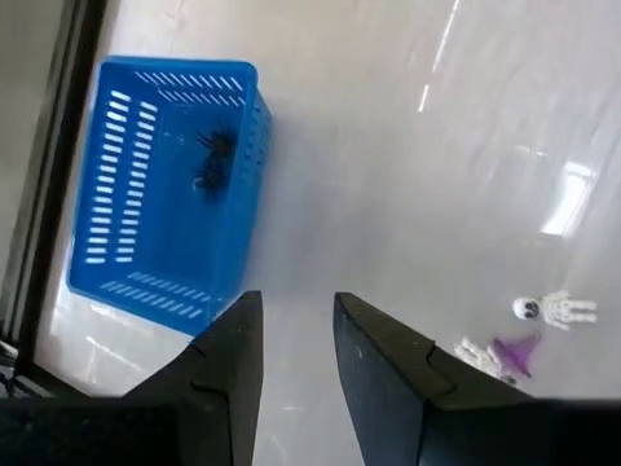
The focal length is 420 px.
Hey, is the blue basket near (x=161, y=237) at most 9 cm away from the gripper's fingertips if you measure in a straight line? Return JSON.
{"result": false}
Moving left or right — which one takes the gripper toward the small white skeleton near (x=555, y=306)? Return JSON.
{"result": "right"}
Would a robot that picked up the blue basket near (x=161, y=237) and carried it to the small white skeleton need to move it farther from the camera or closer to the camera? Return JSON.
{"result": "closer"}
